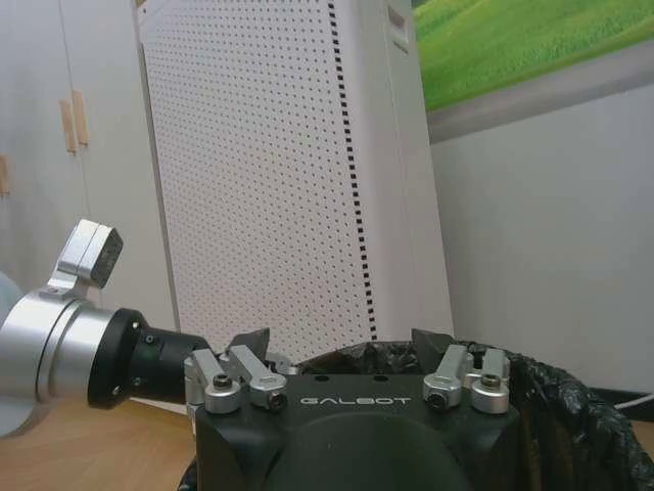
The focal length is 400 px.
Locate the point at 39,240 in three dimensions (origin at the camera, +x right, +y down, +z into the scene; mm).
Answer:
(-1027, -29, 1447)

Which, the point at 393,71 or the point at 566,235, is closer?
the point at 393,71

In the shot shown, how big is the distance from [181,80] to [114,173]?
0.39m

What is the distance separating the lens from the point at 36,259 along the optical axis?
4.875 feet

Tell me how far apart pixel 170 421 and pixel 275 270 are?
69.5 centimetres

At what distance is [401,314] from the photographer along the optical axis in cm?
63.3

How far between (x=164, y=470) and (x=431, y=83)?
3.671 ft

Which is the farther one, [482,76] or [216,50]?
[482,76]

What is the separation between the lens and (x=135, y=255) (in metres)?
1.06

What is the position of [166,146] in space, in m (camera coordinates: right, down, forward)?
(-0.350, -0.230, 0.898)

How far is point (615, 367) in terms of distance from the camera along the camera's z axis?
85.0 cm

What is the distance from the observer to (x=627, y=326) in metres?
0.83

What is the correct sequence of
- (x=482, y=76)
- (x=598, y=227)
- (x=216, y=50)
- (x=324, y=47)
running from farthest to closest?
(x=482, y=76), (x=598, y=227), (x=216, y=50), (x=324, y=47)

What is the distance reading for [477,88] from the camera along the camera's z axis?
94.3cm

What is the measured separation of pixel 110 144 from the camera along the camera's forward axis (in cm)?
106.9

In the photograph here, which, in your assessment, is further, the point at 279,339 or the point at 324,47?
the point at 279,339

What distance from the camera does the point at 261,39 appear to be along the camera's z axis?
694mm

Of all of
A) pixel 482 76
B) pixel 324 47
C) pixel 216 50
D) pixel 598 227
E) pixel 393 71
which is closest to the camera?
pixel 324 47

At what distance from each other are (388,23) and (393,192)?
30.5 cm

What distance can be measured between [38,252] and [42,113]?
501 mm

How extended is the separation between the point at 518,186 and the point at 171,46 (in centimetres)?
83.1

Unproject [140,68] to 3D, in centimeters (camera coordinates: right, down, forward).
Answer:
(-43.1, -43.1, 94.6)

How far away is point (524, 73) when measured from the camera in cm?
87.9
